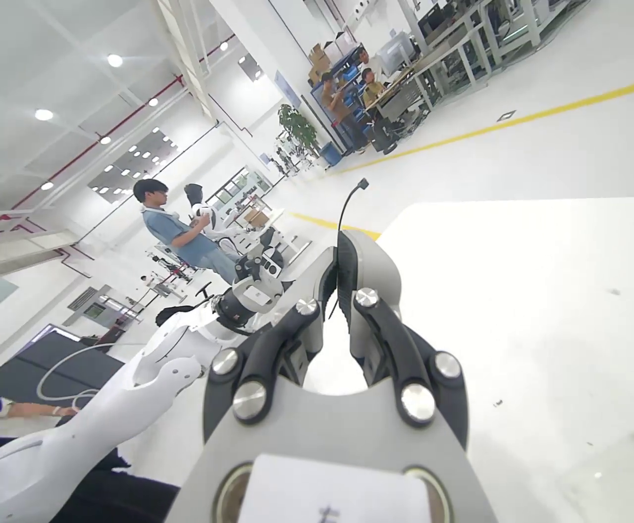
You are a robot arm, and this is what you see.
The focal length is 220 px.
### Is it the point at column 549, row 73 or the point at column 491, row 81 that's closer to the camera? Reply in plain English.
Comparing how far the point at column 549, row 73 and the point at column 491, row 81 are from the camera, the nearer is the point at column 549, row 73.

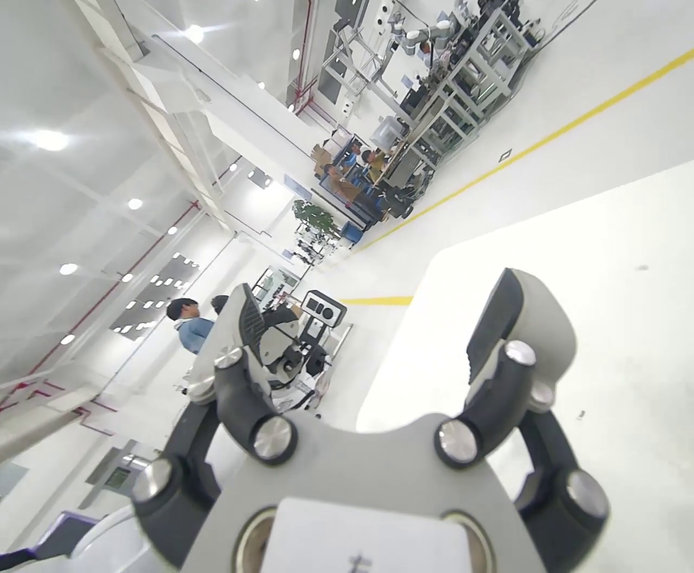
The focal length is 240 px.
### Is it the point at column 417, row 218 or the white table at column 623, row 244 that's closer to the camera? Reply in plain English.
Comparing how far the point at column 417, row 218 and the white table at column 623, row 244 are from the camera, the nearer is the white table at column 623, row 244.

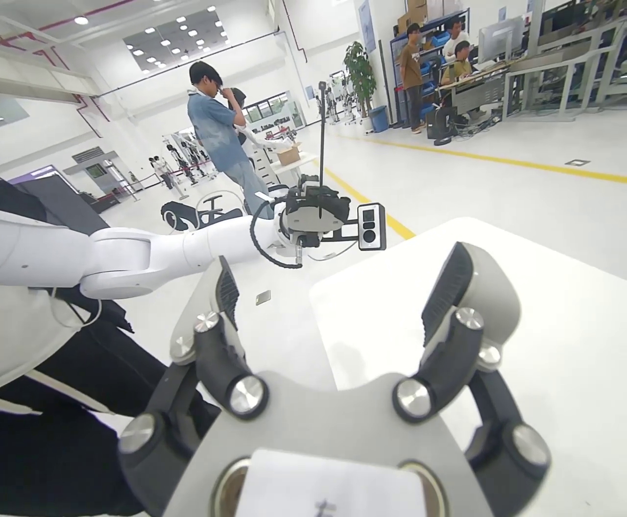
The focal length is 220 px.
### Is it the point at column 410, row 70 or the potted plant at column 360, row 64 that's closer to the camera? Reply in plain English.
Comparing how far the point at column 410, row 70 and the potted plant at column 360, row 64 are from the camera, the nearer is the point at column 410, row 70.

